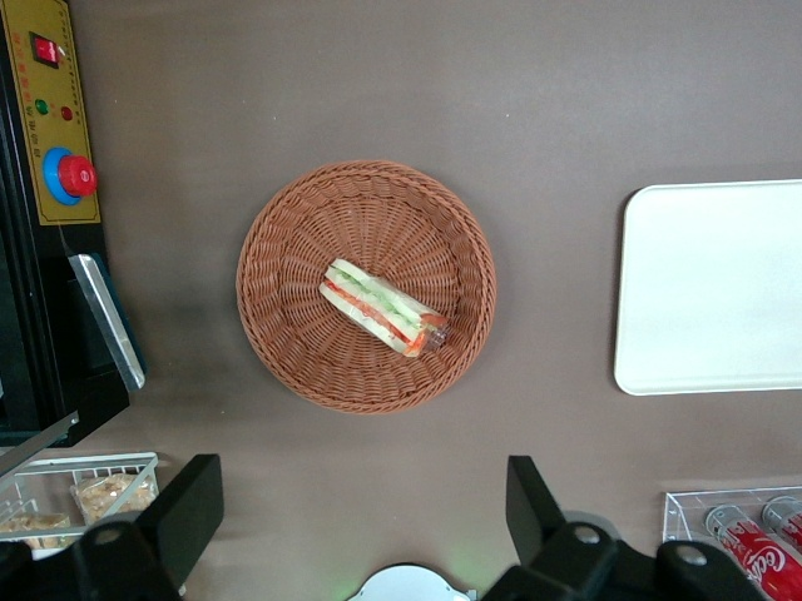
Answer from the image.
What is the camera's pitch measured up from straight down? 13 degrees
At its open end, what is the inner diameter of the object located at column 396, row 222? 27.5 cm
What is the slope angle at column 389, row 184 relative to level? 61 degrees
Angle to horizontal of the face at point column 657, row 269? 0 degrees
